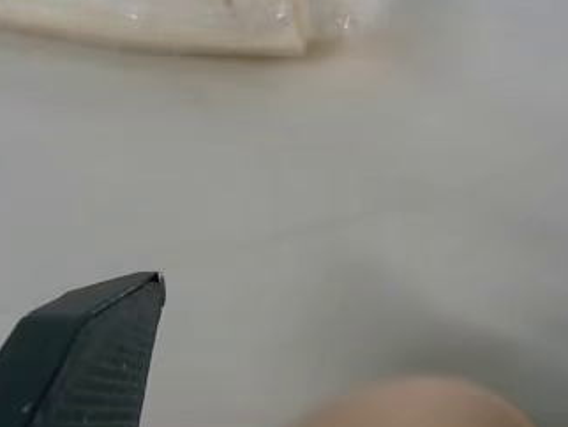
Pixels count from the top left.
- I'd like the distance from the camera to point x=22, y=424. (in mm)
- 62 millimetres from the camera.
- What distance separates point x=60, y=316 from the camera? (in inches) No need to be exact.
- Estimated at 3 inches.
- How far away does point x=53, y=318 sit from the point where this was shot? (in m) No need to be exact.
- Maybe 0.08 metres.
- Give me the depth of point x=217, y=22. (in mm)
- It's about 260 millimetres away.
